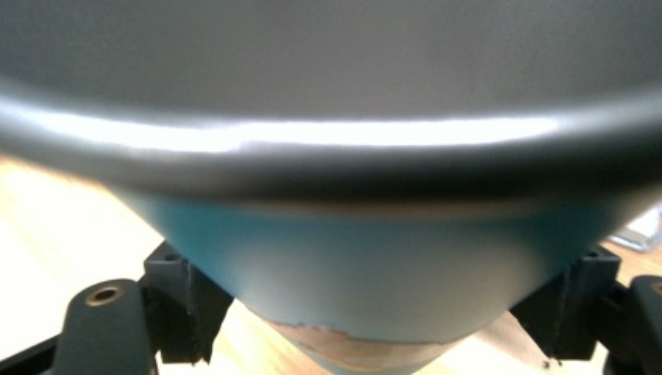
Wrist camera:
From the camera, how far is the spot at [497, 328] in meters? Leave out the unit. Answer: 0.174
Give an estimate of the distance between the spot at [35, 211] and the spot at [497, 328]. Measure in meters. Leave out the unit. Answer: 0.315
Measure how far the spot at [642, 238] and the spot at [650, 250] are from each other. Measure in meters. Leave out the unit. Answer: 0.008
The spot at [222, 344] is how far from the spot at [650, 267] in meters? Leave out the unit. Answer: 0.240
Which is closer: the spot at [222, 344], the spot at [35, 211]? Answer: spot at [222, 344]
